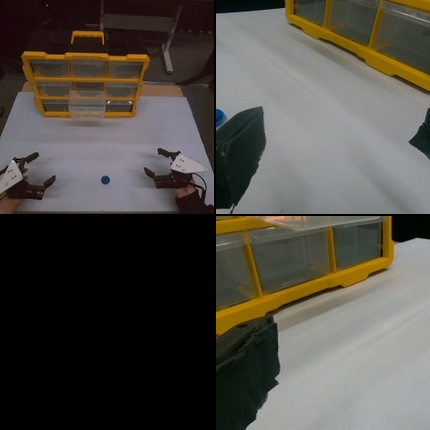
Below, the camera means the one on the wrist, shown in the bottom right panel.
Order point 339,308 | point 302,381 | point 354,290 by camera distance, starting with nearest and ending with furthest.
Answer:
point 302,381 < point 339,308 < point 354,290

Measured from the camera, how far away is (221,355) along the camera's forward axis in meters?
0.073

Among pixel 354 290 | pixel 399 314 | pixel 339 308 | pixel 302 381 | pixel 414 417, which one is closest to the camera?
pixel 414 417

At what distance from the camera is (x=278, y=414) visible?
201 millimetres

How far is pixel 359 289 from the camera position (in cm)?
39.8

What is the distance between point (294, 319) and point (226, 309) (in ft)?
0.251

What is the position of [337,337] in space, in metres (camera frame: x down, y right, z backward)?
(0.016, 0.017, -0.284)

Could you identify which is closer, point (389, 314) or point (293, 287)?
point (389, 314)

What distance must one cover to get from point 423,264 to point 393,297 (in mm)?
171

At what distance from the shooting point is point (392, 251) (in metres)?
0.451

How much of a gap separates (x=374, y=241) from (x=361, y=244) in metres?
0.031

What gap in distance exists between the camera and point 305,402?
207 millimetres

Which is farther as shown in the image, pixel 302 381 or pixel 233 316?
pixel 233 316

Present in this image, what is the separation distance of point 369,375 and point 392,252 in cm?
30.6

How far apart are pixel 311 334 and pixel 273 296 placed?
0.279ft

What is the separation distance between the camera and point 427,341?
0.253m

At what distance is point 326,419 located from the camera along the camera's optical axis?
0.190m

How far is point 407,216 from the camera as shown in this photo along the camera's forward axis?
2.345ft

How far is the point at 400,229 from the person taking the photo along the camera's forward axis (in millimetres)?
749

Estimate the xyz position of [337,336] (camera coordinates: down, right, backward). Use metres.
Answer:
(0.015, 0.017, -0.285)

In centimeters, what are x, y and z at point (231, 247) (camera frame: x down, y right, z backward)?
(-8.1, -9.6, -29.3)

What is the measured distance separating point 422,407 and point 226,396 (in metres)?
0.156
